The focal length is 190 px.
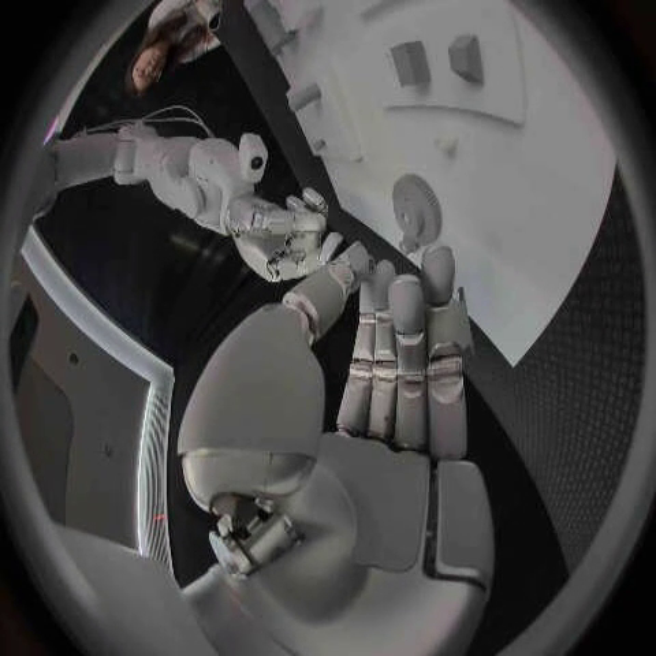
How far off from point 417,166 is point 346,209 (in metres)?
0.264

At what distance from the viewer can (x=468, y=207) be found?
10.8 centimetres

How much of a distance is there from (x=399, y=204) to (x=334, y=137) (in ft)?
0.418

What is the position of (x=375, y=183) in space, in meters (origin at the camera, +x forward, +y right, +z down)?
(0.211, 0.060, -0.155)

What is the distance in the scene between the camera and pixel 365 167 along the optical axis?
203mm

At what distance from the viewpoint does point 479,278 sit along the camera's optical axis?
13.8 centimetres

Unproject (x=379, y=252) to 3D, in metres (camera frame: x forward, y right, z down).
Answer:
(0.352, 0.100, -0.126)

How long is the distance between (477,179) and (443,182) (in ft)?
0.111

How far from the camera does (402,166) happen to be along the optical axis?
0.480ft

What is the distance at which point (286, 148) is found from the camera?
1.570ft

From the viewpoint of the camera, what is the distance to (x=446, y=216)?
0.449 feet

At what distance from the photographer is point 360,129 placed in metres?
0.159

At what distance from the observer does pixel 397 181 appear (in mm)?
158

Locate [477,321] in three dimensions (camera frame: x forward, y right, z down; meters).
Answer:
(0.170, 0.169, -0.008)

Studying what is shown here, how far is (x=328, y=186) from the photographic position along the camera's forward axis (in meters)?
0.393

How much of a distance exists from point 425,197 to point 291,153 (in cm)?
52.2

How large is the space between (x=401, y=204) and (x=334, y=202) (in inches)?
11.97
